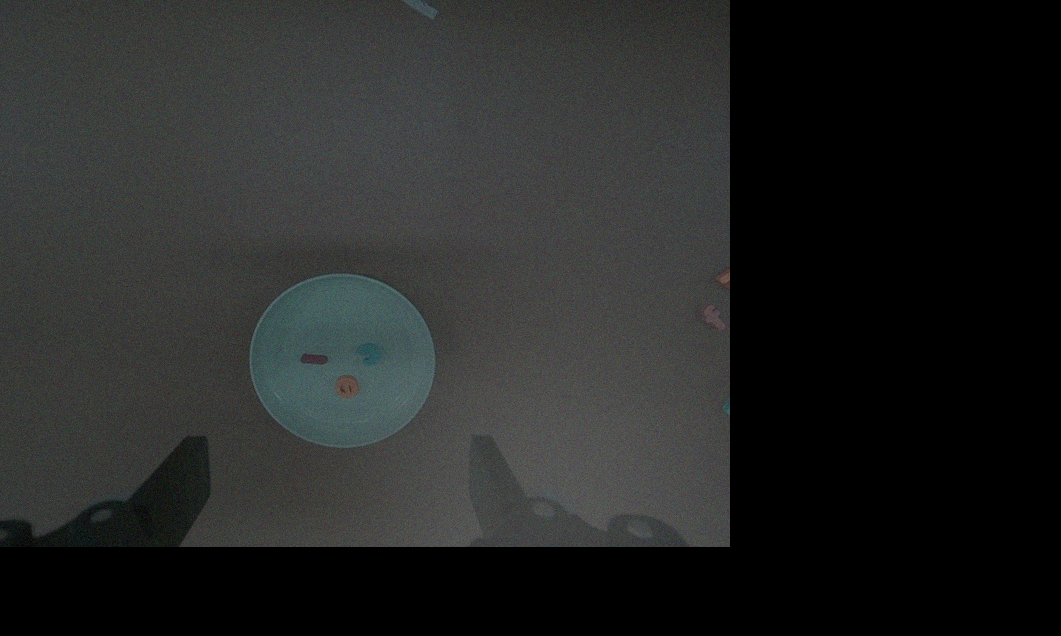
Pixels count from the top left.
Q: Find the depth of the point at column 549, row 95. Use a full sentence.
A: Along the camera's viewing axis, the point at column 549, row 95 is 438 mm out.
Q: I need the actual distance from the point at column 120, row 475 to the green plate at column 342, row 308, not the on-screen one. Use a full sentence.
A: The distance of the point at column 120, row 475 from the green plate at column 342, row 308 is about 345 mm.
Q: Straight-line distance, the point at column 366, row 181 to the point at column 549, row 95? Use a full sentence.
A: The vector from the point at column 366, row 181 to the point at column 549, row 95 has a length of 201 mm.
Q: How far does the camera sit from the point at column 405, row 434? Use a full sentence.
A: Along the camera's viewing axis, the point at column 405, row 434 is 515 mm out.
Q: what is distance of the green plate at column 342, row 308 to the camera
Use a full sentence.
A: The green plate at column 342, row 308 sits 479 mm from the camera.
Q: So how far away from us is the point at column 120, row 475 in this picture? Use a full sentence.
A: The estimated depth of the point at column 120, row 475 from the camera is 529 mm.
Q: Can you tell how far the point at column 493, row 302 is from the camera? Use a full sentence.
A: The point at column 493, row 302 is at a depth of 482 mm.
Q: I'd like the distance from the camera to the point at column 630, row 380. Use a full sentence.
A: The depth of the point at column 630, row 380 is 499 mm.
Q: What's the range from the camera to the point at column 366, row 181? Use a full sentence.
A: From the viewpoint of this photo, the point at column 366, row 181 is 456 mm away.
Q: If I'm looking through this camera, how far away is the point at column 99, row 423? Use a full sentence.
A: Looking through the camera, the point at column 99, row 423 is about 515 mm away.
